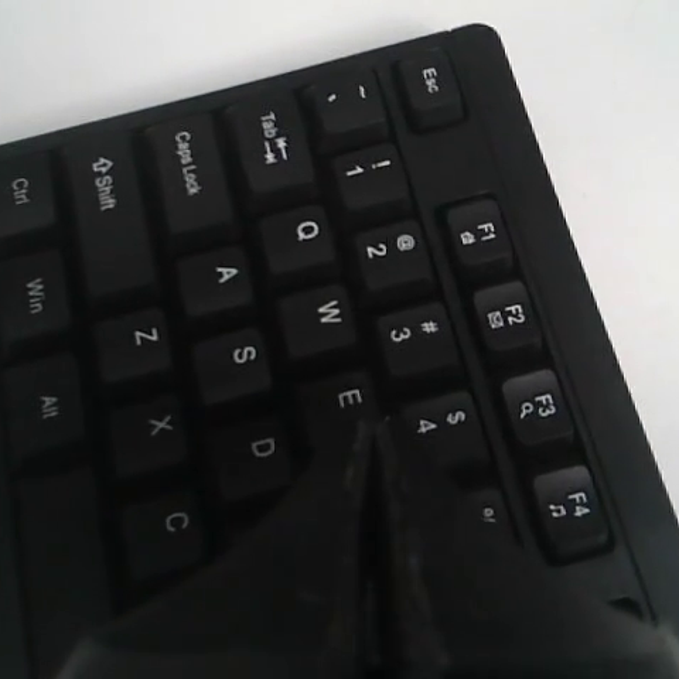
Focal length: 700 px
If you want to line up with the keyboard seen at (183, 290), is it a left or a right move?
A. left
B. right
A
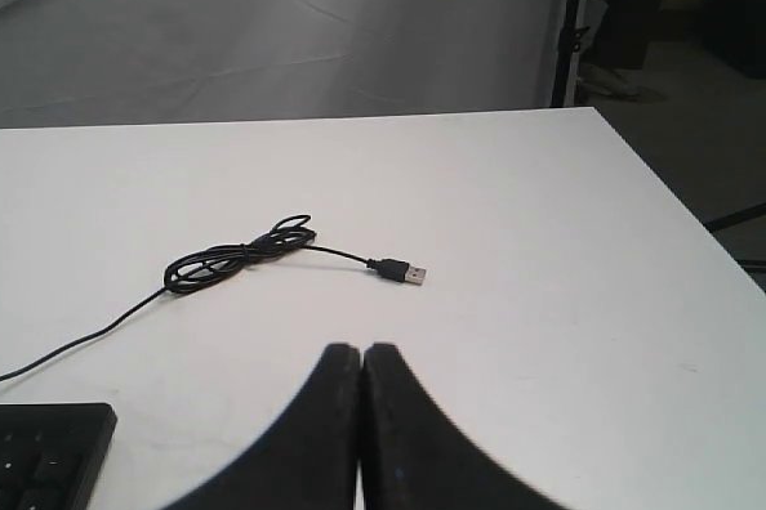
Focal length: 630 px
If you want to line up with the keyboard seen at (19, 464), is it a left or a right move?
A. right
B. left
B
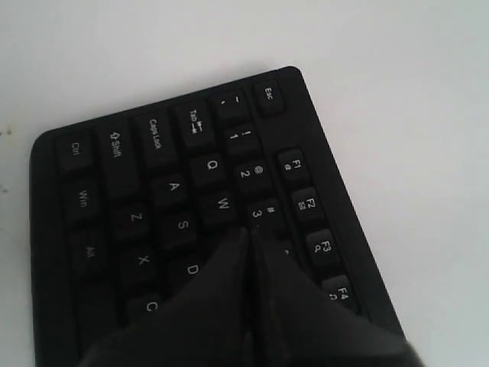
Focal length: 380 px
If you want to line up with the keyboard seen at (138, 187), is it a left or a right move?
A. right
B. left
B
